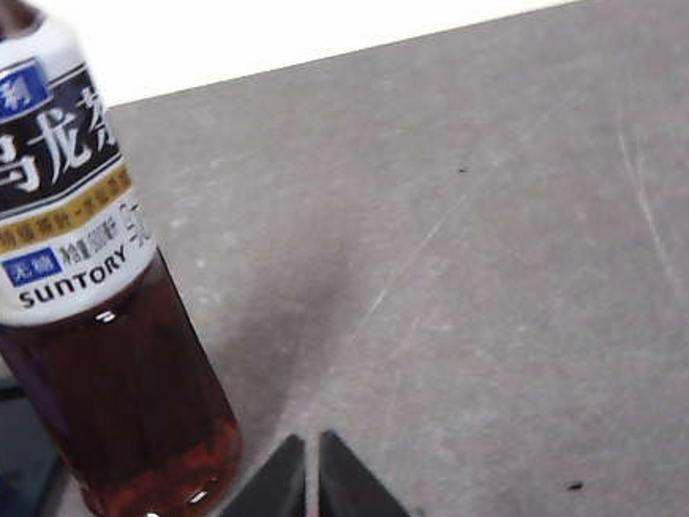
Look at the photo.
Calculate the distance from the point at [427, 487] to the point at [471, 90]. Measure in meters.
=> 0.376 meters.
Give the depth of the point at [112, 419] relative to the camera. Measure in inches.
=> 9.1 inches.
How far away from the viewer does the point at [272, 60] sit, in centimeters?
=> 71.0 centimeters.
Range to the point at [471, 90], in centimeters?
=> 55.8 centimeters.
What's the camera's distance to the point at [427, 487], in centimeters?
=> 25.4 centimeters.
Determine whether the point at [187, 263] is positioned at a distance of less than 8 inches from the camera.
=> No.
